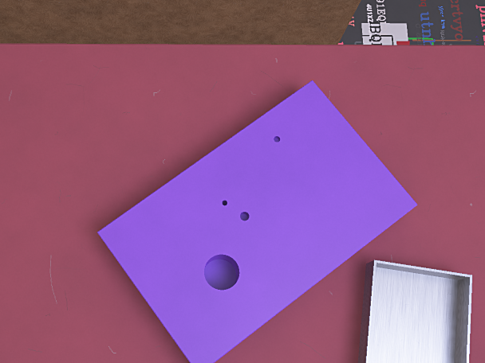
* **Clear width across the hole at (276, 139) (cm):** 0.5 cm
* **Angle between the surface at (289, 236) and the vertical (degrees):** 90°
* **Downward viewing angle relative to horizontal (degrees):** 75°
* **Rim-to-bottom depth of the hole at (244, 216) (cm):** 0.9 cm
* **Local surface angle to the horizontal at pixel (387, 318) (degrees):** 0°
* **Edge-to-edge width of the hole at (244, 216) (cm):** 0.7 cm
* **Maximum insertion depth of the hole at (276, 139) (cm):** 0.5 cm
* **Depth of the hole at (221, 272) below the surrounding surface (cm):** 2.6 cm
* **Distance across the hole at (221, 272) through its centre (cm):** 2.6 cm
